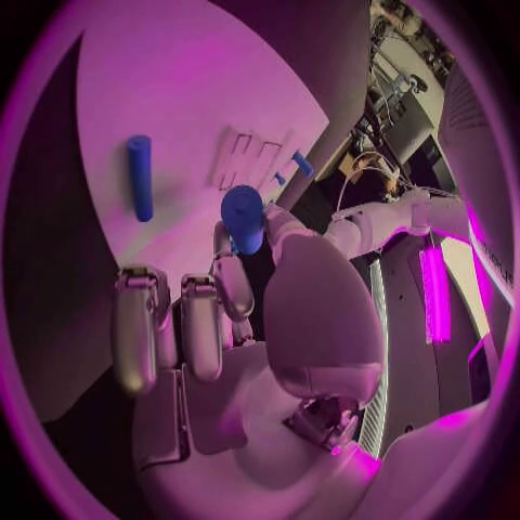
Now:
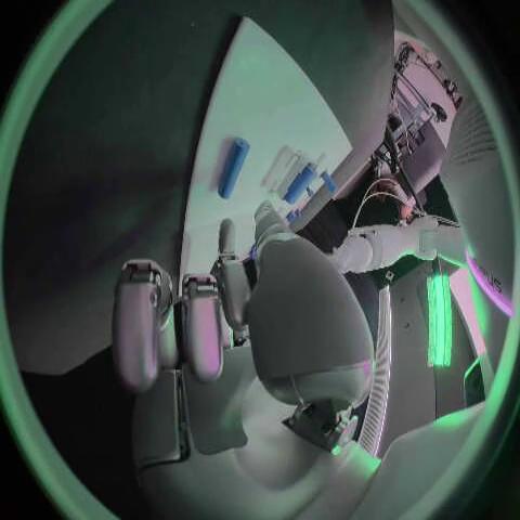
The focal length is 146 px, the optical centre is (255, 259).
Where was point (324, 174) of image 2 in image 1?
[296, 156]
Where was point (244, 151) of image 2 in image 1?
[144, 153]
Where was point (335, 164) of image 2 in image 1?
[310, 142]
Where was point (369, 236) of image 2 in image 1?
[356, 218]
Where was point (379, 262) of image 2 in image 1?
[369, 245]
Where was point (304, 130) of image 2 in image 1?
[254, 99]
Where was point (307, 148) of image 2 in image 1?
[262, 126]
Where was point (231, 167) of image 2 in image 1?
[136, 179]
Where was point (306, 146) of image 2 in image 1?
[262, 122]
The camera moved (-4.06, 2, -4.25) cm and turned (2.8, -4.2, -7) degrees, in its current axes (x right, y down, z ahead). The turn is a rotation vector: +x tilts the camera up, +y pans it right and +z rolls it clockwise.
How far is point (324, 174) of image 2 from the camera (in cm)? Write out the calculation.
Same point in image 1: (296, 156)
Lens distortion: too large to triangulate
Estimated depth ≈ 27.4 cm
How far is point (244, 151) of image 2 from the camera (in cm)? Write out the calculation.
Same point in image 1: (144, 153)
Lens distortion: too large to triangulate
Estimated depth ≈ 10.4 cm
